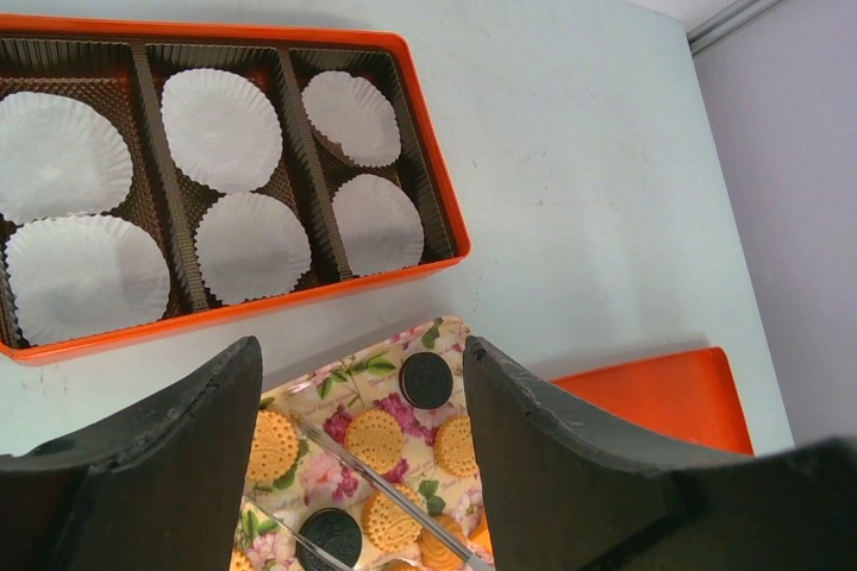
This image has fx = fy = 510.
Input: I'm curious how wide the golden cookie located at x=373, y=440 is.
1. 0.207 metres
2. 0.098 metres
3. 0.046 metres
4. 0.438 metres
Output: 3
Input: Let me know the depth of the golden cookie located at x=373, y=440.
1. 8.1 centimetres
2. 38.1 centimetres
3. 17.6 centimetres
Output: 2
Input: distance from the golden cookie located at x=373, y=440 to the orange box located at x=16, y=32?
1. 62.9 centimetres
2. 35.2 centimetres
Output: 2
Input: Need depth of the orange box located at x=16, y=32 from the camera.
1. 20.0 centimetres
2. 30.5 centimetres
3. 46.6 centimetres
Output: 2
